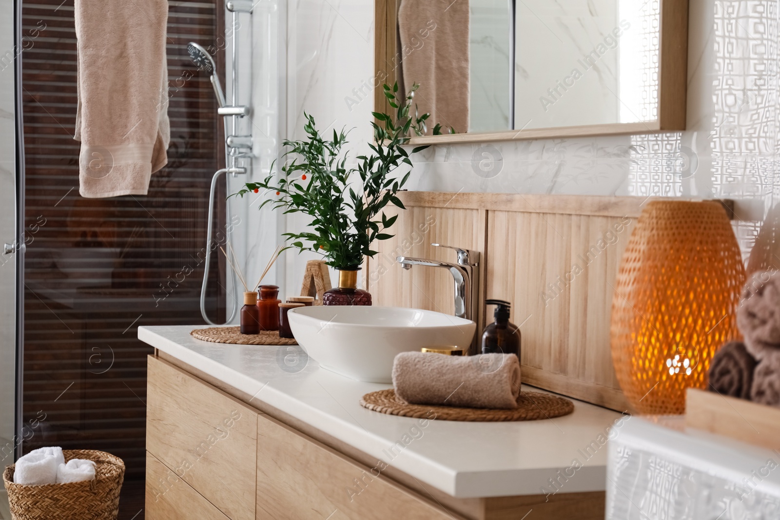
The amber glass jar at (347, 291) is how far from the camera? 287.2 cm
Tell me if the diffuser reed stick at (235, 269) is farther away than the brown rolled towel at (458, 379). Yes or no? Yes
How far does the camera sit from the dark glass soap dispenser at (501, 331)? 235.8 cm
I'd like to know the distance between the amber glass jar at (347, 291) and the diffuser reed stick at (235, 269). 63.1 cm
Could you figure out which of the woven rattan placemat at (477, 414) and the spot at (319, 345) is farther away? The spot at (319, 345)
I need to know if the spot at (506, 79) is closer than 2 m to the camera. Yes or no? No
